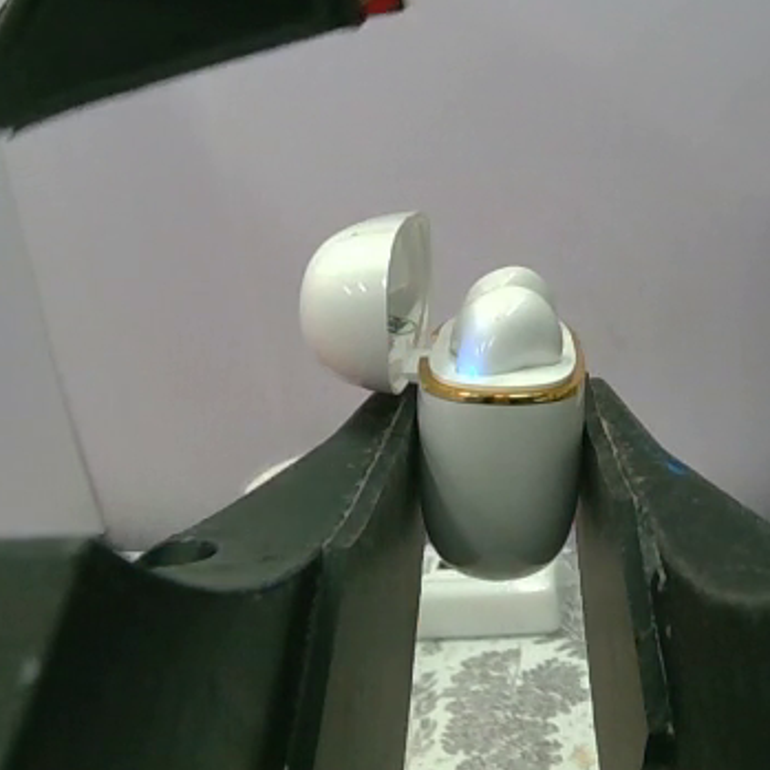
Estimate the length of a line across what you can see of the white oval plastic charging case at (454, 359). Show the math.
Physical size ≈ 4.9 cm
Edge pixels: (370, 221), (565, 539)
Size in pixels = √((565 - 370)² + (539 - 221)²) = 373 px
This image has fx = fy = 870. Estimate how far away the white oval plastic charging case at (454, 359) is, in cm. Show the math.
Distance = focal length · physical size / size in pixels = 870 · 4.9 / 373 = 11.4 cm
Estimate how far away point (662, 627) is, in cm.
6.0
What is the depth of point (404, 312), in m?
0.116
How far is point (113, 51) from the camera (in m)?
0.196
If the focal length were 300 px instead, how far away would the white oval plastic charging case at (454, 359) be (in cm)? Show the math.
Distance = focal length · physical size / size in pixels = 300 · 4.9 / 373 = 3.9 cm
